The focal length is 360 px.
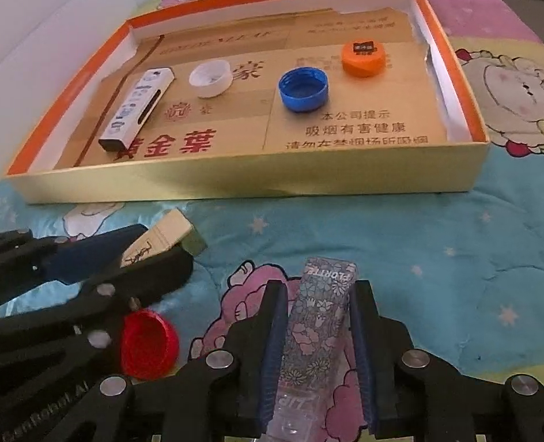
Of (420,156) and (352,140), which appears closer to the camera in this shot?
(420,156)

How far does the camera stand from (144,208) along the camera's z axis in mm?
195

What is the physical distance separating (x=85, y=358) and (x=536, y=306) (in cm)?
16.6

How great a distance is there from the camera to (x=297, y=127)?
20.3 cm

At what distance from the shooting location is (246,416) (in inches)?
2.57

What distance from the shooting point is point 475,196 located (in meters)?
0.153

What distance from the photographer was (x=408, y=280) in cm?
13.9

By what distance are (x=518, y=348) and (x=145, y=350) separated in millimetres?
155

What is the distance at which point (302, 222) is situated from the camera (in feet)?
0.545

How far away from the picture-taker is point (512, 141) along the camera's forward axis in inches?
6.53

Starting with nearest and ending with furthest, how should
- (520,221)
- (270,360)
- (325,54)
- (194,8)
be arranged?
(270,360)
(520,221)
(325,54)
(194,8)

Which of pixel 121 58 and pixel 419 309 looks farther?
pixel 121 58

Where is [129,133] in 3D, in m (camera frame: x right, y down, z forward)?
(-0.100, -0.058, 0.227)

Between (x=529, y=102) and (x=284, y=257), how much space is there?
0.189m

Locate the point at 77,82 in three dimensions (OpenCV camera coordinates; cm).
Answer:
(-18.0, -11.9, 26.9)

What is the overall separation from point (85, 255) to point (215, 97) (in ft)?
0.469

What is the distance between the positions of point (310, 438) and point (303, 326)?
0.040m

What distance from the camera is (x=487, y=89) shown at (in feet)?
0.633

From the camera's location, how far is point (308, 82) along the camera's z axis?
21.0 cm

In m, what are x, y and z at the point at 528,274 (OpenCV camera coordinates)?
(0.110, 0.026, 0.125)

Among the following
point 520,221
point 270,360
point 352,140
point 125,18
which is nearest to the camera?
point 270,360

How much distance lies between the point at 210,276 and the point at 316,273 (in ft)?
0.185

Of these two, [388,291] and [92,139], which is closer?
[388,291]
